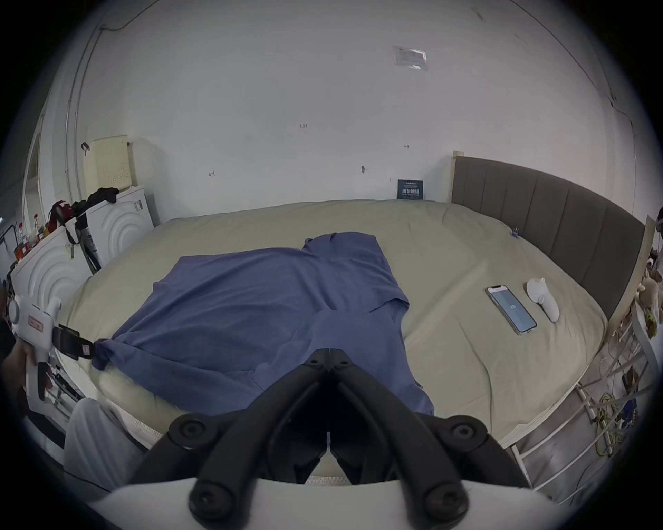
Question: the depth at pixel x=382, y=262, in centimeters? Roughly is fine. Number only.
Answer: 45

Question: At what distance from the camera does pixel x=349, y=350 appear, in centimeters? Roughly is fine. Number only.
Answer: 26

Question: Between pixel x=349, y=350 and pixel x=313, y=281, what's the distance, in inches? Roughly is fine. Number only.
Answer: 8

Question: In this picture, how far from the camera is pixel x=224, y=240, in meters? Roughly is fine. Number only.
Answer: 0.66

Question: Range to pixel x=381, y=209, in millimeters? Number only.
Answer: 878

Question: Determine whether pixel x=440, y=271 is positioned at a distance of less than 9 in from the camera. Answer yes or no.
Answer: no

